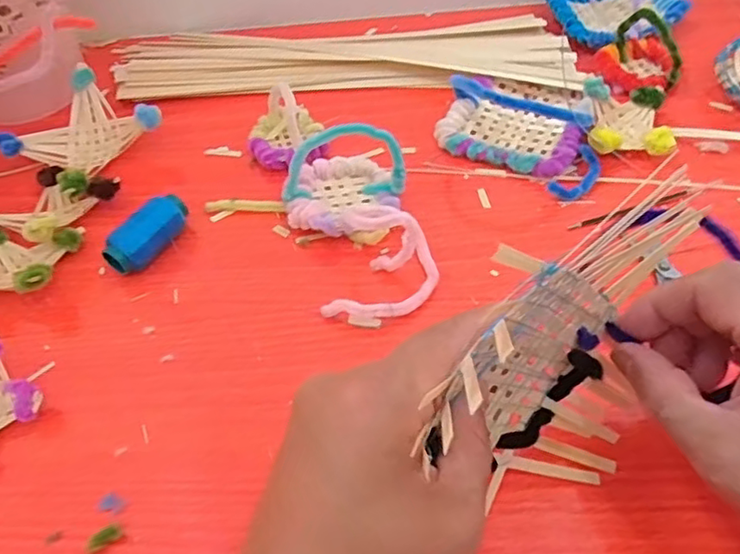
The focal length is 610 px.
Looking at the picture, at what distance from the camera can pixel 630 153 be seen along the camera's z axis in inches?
15.87

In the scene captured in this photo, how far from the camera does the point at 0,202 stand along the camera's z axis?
0.45 m

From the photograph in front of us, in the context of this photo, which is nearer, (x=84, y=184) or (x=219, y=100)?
(x=84, y=184)

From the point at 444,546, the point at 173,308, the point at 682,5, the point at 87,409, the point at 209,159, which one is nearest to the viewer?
the point at 444,546

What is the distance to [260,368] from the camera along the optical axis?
320 mm

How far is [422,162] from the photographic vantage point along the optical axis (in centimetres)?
41.3

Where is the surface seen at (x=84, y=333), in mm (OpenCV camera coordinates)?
(-162, 32, 347)

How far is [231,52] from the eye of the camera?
0.50 metres

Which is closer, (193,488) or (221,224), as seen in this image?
(193,488)

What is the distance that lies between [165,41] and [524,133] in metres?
0.32

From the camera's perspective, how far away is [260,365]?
12.65 inches

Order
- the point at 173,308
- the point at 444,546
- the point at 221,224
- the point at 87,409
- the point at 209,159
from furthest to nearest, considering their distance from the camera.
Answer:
the point at 209,159, the point at 221,224, the point at 173,308, the point at 87,409, the point at 444,546

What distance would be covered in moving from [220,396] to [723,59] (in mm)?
413

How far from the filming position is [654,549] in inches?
10.20

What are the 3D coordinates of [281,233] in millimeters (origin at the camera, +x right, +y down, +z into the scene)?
(-55, -27, 382)

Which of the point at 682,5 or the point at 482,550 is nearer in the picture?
the point at 482,550

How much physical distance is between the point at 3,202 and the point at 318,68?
0.842 feet

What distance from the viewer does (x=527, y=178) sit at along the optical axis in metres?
0.40

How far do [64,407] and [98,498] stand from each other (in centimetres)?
5.9

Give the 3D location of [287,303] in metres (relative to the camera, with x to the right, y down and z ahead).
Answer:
(-0.047, 0.015, 0.348)

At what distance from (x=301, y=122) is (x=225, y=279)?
0.455 feet

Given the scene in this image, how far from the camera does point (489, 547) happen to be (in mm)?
263

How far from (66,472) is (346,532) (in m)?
0.18
